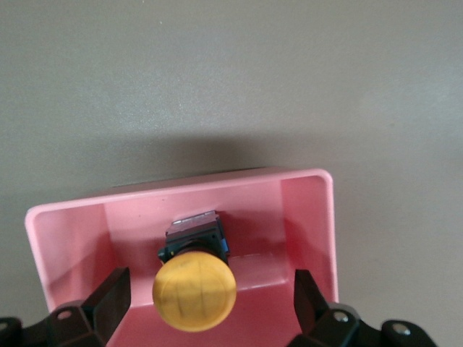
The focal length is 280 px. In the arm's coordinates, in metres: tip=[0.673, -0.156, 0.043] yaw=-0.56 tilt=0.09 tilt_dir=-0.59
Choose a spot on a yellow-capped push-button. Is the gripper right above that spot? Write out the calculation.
Yellow-capped push-button: pixel (194, 291)
Going straight down, the gripper lands at: (214, 276)
Error right in the picture ~ -0.009 m
Error up in the picture ~ 0.013 m (measured parallel to the ground, though from here the point appears below the landing spot)
Picture right, in the arm's axes = (cos(yaw), sin(yaw)) = (cos(-0.56), sin(-0.56)) = (0.847, -0.531)
Picture up, in the arm's axes = (-sin(yaw), cos(yaw)) = (0.531, 0.847)
Move = error right * picture right + error up * picture up = -0.009 * (0.847, -0.531) + 0.013 * (0.531, 0.847) = (-0.001, 0.016) m
New position = tip + move = (0.673, -0.156) + (-0.001, 0.016) = (0.672, -0.140) m
Length of the move = sqrt((-0.001)**2 + 0.016**2) = 0.016 m
Lined up (within 0.02 m)? 0.016 < 0.02, so yes
